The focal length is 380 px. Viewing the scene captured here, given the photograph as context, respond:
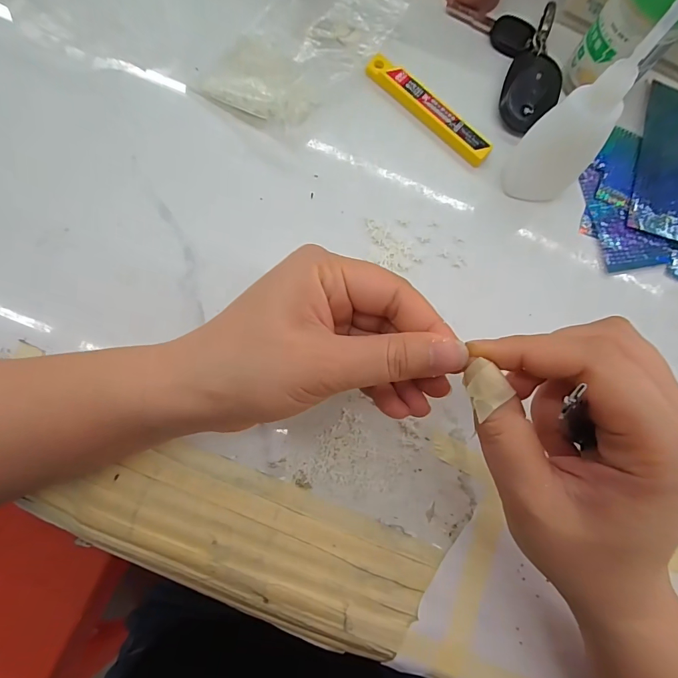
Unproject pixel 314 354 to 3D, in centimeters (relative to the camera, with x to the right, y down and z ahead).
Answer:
(-0.9, 0.7, 14.6)

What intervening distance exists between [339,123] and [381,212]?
70 mm

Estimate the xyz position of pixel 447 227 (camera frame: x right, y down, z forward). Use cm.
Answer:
(7.2, -7.2, 26.5)

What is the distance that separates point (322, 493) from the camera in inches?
8.40

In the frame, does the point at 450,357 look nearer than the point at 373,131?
Yes

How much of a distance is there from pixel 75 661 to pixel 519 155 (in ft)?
2.353

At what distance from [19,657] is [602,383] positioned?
0.681 m

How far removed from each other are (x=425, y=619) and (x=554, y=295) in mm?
216

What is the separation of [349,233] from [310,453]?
143 mm

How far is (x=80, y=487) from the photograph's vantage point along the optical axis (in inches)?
7.79

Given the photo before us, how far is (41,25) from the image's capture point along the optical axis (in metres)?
0.365

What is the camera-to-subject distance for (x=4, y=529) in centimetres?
45.8

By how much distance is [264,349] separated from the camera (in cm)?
14.5

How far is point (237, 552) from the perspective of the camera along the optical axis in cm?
19.6

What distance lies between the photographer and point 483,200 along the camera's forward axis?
0.274m

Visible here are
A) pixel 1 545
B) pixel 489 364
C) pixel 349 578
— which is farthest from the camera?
pixel 1 545

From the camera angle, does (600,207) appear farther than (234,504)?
Yes

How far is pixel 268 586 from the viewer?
7.66 inches

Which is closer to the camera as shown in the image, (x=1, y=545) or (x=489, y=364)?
(x=489, y=364)

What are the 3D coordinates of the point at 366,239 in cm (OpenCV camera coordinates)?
(1.7, -6.3, 25.6)

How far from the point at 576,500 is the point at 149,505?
0.668 feet

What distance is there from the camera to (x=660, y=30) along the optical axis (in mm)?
185

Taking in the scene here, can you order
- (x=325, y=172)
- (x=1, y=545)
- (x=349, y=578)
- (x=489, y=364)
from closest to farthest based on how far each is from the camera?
1. (x=489, y=364)
2. (x=349, y=578)
3. (x=325, y=172)
4. (x=1, y=545)
